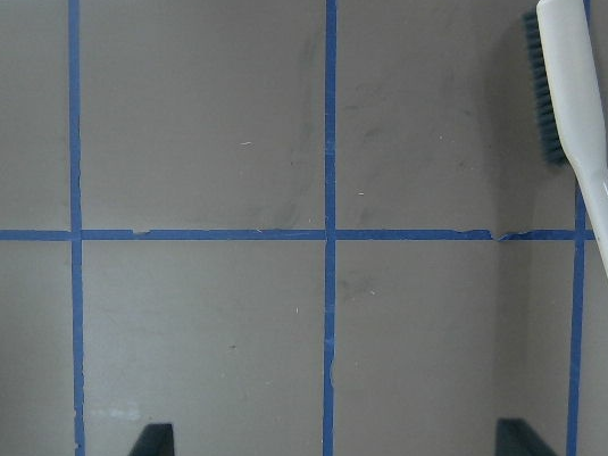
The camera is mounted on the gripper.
In this image, the depth of point x=135, y=298 is roughly 50 centimeters.
As the crow flies, point x=569, y=187 to point x=222, y=13 is 37 centimeters.
The camera sees point x=234, y=38 at a depth of 50 centimeters.
